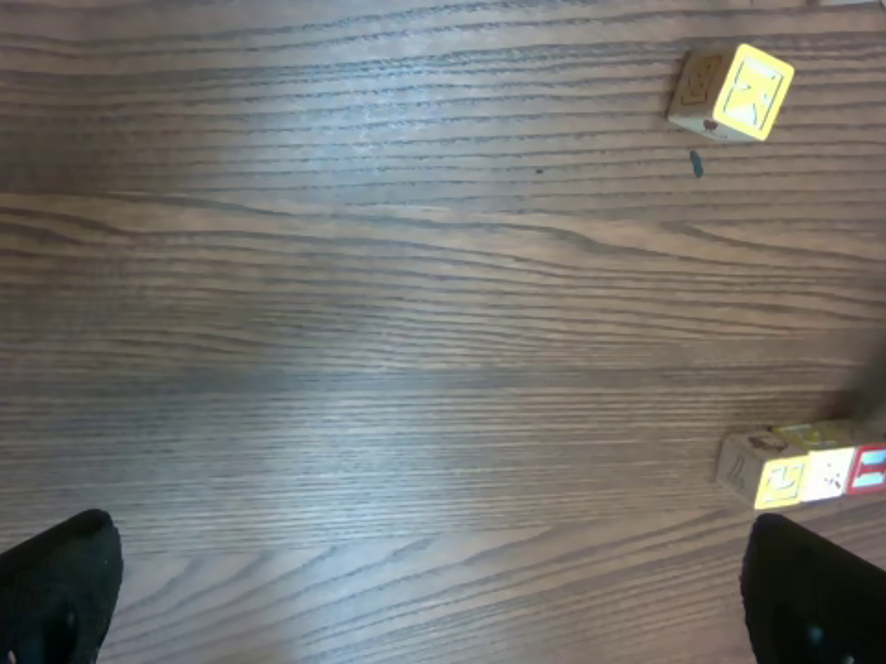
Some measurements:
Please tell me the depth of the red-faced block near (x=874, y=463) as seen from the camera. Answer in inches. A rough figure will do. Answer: 13 inches
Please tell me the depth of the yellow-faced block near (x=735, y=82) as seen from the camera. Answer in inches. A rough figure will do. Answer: 9 inches
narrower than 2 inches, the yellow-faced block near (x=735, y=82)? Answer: yes
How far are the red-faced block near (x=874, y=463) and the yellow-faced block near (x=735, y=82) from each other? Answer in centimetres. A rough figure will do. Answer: 23 centimetres
